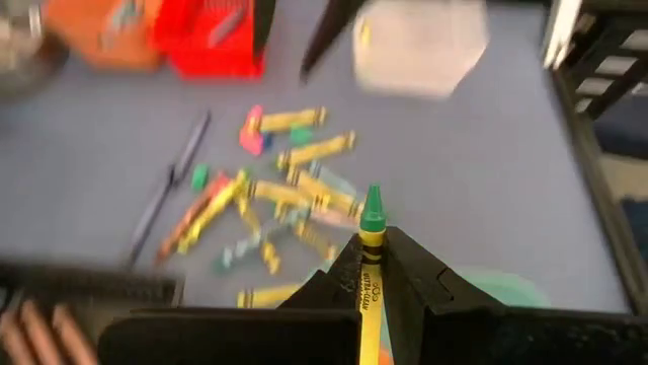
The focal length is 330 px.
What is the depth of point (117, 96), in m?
0.346
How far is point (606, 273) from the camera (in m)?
0.274
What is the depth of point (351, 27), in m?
0.413
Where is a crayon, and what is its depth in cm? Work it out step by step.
Pixel: (318, 150)
Edge pixels: (276, 163), (355, 138)
Span in the image = sqrt((355 - 276)^2 + (163 - 138)^2) = 83 px
Physical span: about 8.0 cm
Distance from the camera = focal length * physical span / span in the image = 330 * 8.0 / 83 = 31.8 cm
